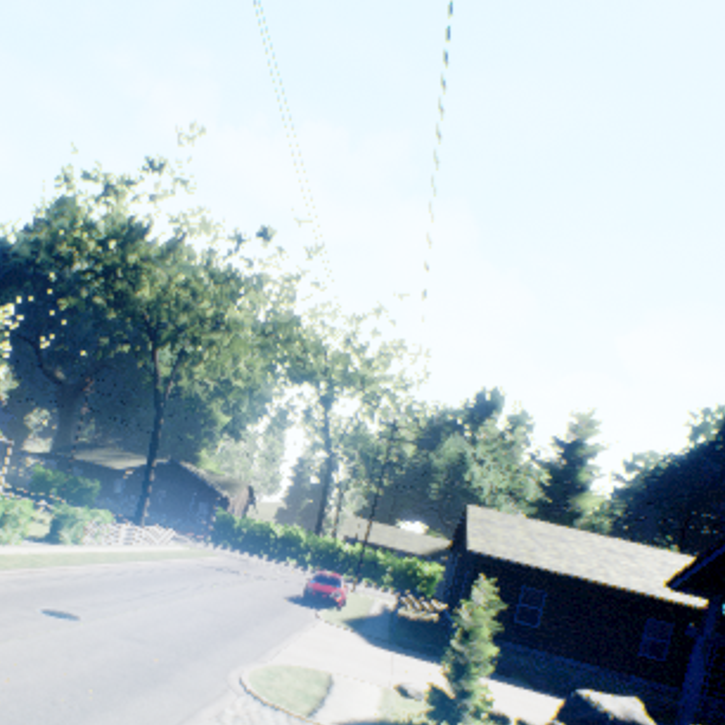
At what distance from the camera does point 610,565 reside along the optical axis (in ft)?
109

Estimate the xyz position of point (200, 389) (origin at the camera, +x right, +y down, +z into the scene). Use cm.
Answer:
(-1082, 201, 4967)

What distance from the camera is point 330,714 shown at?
49.6 feet

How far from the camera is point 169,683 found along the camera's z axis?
14.3 metres

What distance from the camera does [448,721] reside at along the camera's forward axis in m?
16.5

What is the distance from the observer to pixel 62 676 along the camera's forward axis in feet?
41.7

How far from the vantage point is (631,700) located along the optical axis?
2184 cm

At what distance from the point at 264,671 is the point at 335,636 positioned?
1007 cm

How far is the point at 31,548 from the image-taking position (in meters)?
28.9

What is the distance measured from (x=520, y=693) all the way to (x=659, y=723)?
5646mm

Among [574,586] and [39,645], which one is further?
[574,586]

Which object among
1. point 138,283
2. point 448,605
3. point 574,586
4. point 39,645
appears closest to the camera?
point 39,645

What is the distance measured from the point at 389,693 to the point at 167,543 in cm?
3260

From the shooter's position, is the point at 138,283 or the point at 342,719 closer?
the point at 342,719

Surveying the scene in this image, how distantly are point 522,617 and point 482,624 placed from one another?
1029 inches

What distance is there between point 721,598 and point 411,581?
51.3 m

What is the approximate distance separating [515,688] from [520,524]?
10.9 m

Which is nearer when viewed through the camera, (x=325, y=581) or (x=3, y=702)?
(x=3, y=702)

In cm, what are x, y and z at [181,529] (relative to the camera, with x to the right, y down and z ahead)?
(-1812, 1683, 7250)

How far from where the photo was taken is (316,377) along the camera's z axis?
80.2 metres

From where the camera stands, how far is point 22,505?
93.2 feet

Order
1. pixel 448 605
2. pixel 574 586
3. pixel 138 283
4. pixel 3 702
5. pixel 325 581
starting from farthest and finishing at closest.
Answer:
pixel 138 283
pixel 448 605
pixel 325 581
pixel 574 586
pixel 3 702

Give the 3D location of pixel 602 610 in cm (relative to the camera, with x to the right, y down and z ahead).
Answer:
(987, 1047, 3191)
